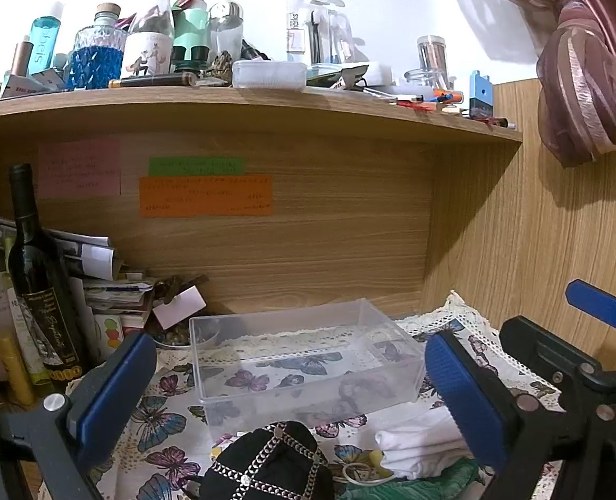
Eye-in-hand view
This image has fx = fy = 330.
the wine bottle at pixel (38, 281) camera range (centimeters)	24.4
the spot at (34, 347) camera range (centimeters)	27.5
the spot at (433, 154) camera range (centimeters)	58.1
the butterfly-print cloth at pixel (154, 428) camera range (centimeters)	28.1
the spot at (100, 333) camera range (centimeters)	34.6
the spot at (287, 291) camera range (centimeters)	55.0
